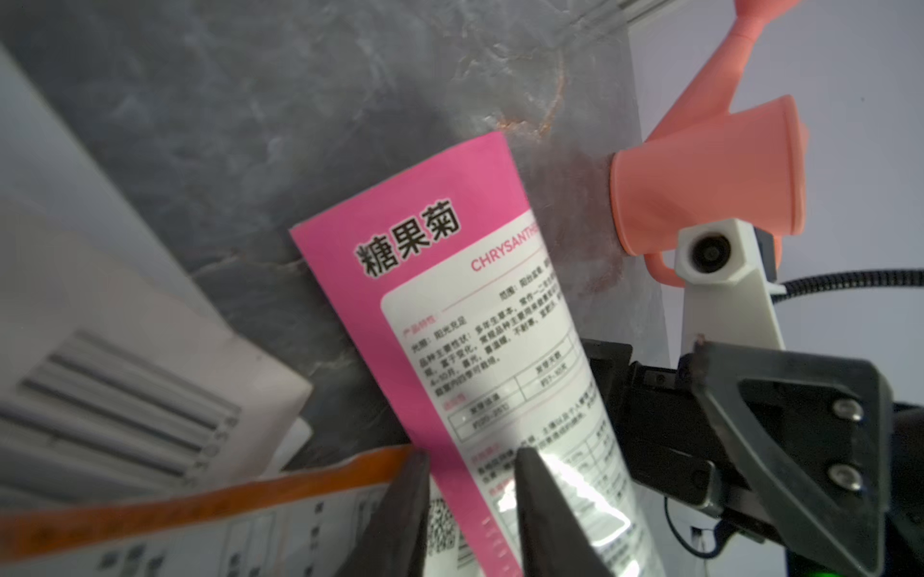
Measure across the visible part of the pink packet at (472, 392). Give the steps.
Actual size ≈ 5.9 cm
Edges: (400, 420), (583, 351)
Size in pixels = sqrt((583 - 400)^2 + (420 - 351)^2) = 196 px
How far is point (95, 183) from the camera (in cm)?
6.1
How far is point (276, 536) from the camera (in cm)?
7.7
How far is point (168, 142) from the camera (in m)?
0.069
